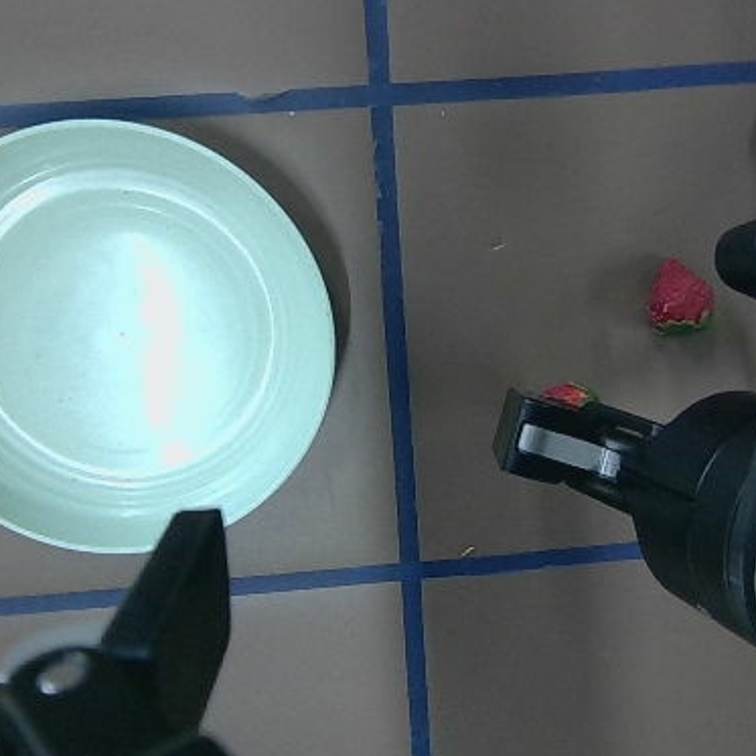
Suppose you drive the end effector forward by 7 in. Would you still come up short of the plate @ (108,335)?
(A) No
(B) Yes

B

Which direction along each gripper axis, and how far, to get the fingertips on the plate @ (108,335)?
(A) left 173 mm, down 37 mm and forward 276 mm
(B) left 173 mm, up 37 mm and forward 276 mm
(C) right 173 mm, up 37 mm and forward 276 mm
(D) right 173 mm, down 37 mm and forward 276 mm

A

